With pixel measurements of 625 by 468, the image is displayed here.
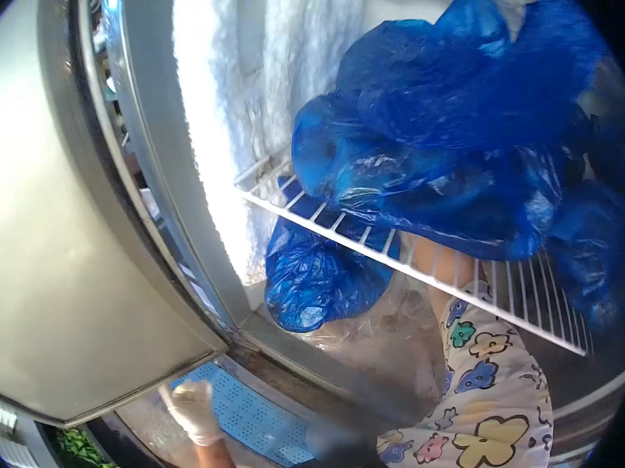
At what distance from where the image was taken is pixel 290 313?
372mm

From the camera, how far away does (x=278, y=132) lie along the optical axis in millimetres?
306

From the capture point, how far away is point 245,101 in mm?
232

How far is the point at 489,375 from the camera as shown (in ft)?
0.483

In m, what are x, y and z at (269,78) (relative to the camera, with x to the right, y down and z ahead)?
(-0.049, -0.192, 0.247)

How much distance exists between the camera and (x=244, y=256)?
347 millimetres

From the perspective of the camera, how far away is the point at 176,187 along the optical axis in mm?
214

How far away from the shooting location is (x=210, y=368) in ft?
3.543

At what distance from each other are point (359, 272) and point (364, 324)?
9.2 cm

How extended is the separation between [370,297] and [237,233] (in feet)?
0.805

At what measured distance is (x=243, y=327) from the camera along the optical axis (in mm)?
455

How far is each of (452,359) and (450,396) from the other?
0.044 metres

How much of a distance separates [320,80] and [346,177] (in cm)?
25.5

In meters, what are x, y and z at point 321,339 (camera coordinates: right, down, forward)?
(0.019, 0.191, 0.404)

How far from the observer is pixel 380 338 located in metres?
0.410

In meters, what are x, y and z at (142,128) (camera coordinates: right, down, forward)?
(-0.141, -0.090, 0.150)

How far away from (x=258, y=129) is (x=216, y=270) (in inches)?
7.86
